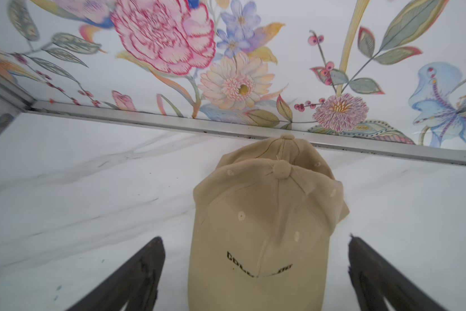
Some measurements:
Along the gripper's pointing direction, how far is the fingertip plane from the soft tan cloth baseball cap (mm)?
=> 82
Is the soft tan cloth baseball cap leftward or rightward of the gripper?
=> right
